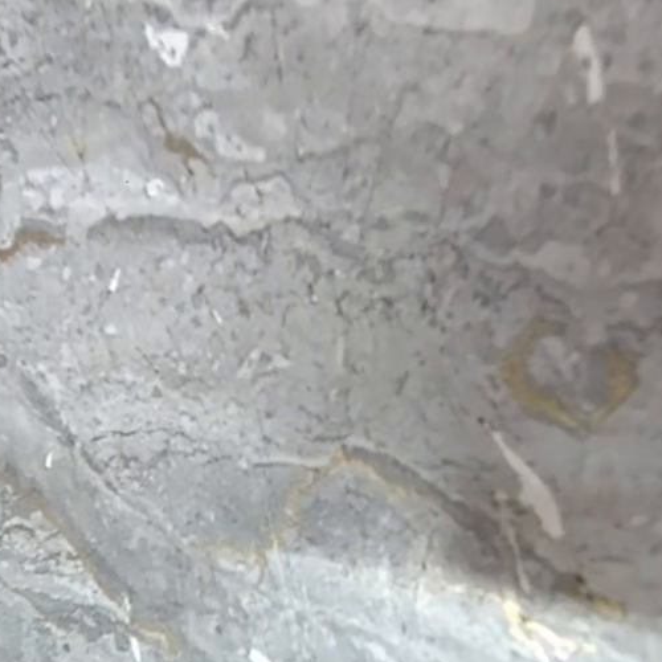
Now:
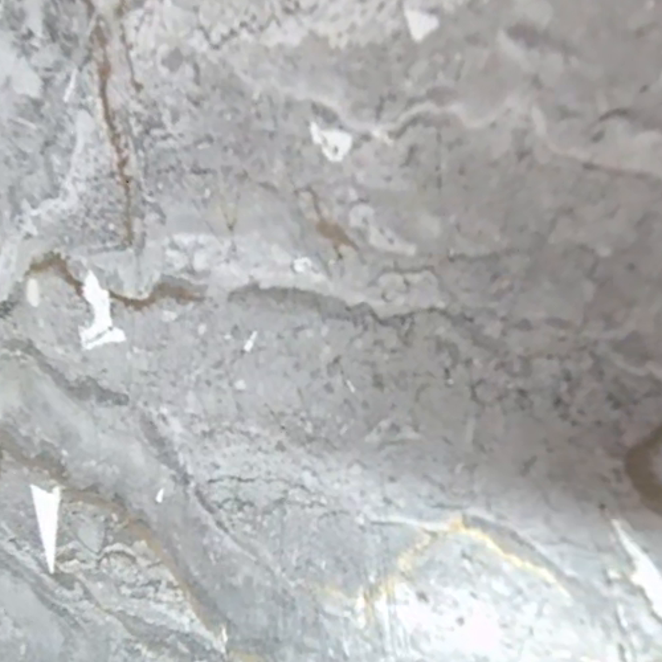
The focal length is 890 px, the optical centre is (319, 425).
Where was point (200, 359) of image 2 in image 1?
[69, 306]
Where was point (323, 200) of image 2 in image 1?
[167, 112]
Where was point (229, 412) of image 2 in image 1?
[104, 361]
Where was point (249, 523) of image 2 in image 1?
[136, 480]
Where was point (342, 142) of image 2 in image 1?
[178, 43]
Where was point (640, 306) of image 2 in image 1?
[497, 186]
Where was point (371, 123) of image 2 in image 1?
[204, 17]
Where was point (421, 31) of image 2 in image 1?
out of view
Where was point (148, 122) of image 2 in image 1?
out of view
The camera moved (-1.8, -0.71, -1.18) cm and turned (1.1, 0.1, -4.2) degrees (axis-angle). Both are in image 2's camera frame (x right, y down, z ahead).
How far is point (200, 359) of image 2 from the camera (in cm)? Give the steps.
Same point in image 1: (69, 306)
Lens distortion: small, but non-square pixels can throw off triangulation
Depth ~ 15.3 cm
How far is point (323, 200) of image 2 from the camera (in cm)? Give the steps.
Same point in image 1: (167, 112)
Lens distortion: small, but non-square pixels can throw off triangulation
Depth ~ 13.0 cm
